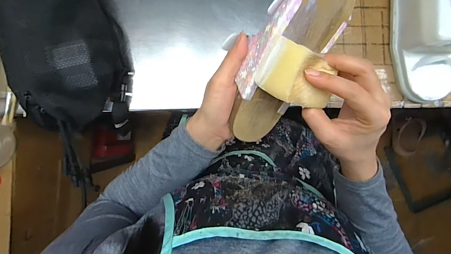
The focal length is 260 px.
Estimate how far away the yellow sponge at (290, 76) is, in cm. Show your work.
Opposite edges: (262, 60), (331, 94)
Actual span ≈ 7.3 cm
Span in the image = sqrt((331 - 262)^2 + (94 - 60)^2) = 77 px
Distance from the camera = focal length * actual span / span in the image = 260 * 7.3 / 77 = 24.6 cm
